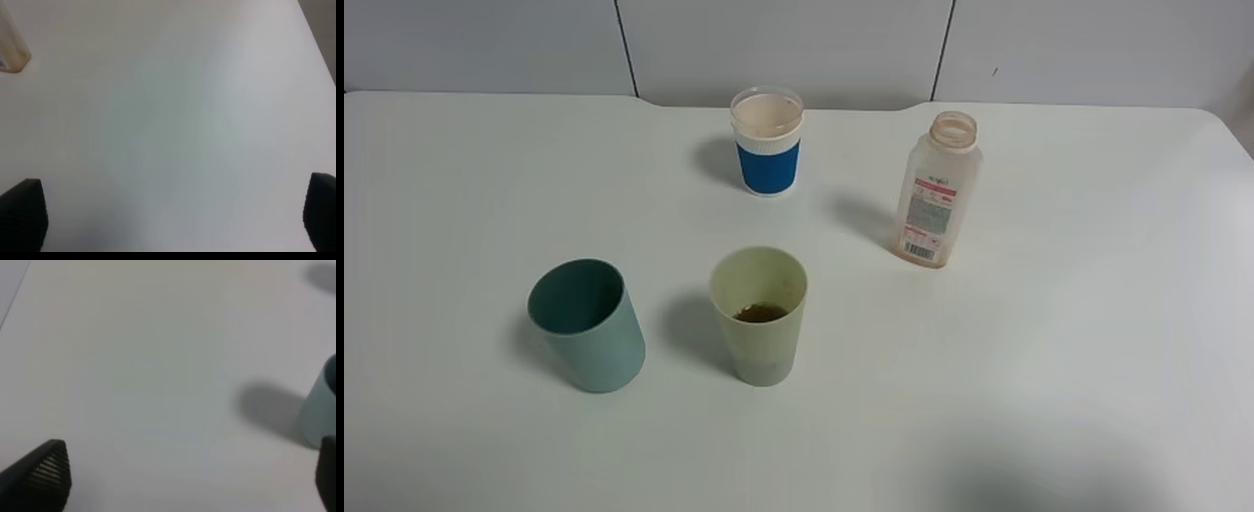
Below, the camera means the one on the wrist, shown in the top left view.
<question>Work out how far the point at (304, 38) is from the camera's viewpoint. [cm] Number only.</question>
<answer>48.9</answer>
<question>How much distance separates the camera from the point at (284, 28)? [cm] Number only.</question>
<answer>49.9</answer>
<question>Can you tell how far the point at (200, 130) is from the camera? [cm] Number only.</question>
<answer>38.9</answer>
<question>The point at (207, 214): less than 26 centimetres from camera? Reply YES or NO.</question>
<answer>NO</answer>
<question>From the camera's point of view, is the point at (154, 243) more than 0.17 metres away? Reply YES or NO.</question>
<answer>YES</answer>
